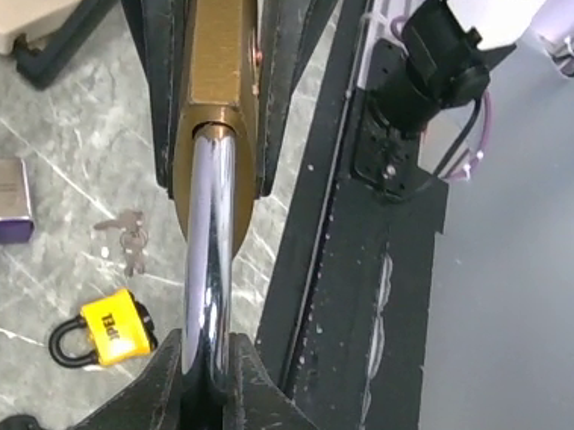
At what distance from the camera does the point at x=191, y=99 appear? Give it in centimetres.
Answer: 10.5 cm.
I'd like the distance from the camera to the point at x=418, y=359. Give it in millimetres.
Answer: 521 mm.
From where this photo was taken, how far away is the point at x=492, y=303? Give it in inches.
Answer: 23.4 in.
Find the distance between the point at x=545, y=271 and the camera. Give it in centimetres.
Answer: 65.2 cm.
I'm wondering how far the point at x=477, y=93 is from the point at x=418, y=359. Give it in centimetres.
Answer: 24.3 cm.
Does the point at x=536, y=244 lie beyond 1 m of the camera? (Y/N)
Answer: N.
